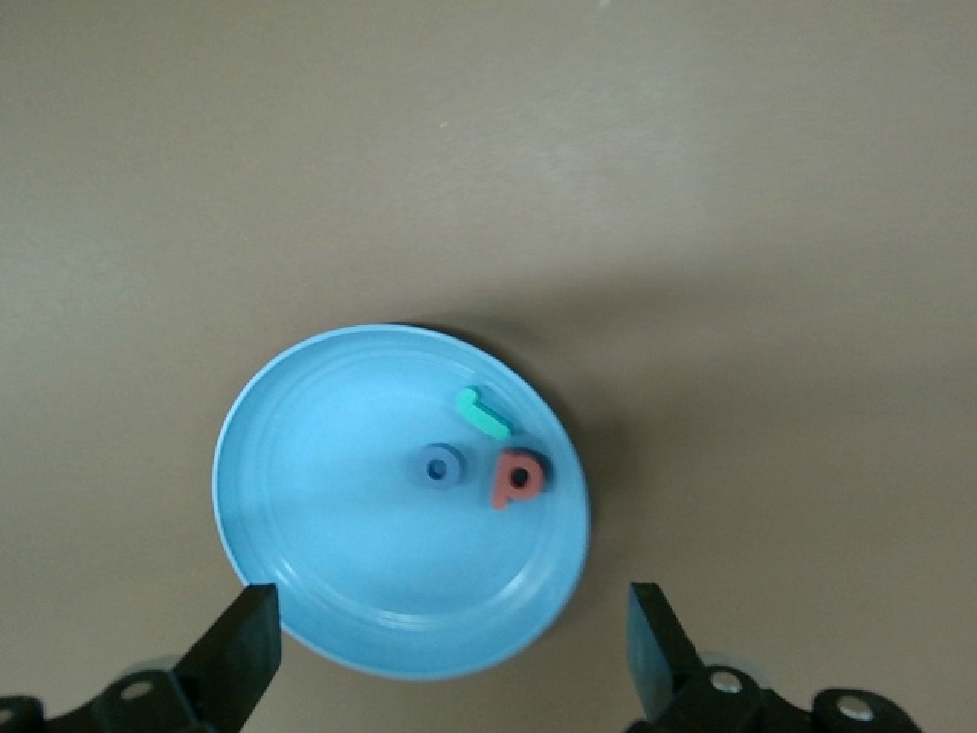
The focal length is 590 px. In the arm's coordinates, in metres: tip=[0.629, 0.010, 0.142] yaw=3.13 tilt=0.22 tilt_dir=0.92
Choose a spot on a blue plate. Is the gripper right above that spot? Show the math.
Blue plate: at (405, 579)
Spot straight below the gripper: (508, 426)
Offset right in the image ≈ -0.060 m
Offset up in the image ≈ -0.094 m
Image right, in the arm's axes = (cos(yaw), sin(yaw)) = (cos(3.13), sin(3.13)) = (-1.000, 0.012)
Image up, in the arm's axes = (-sin(yaw), cos(yaw)) = (-0.012, -1.000)
Move = offset right · image right + offset up · image up = -0.060 · (-1.000, 0.012) + (-0.094) · (-0.012, -1.000) = (0.061, 0.093) m
Goal = tip + move = (0.629, 0.010) + (0.061, 0.093) = (0.690, 0.103) m
Distance to move = √(0.061² + 0.093²) = 0.111 m
Lined up (within 0.02 m)? 0.111 ≥ 0.02, so no
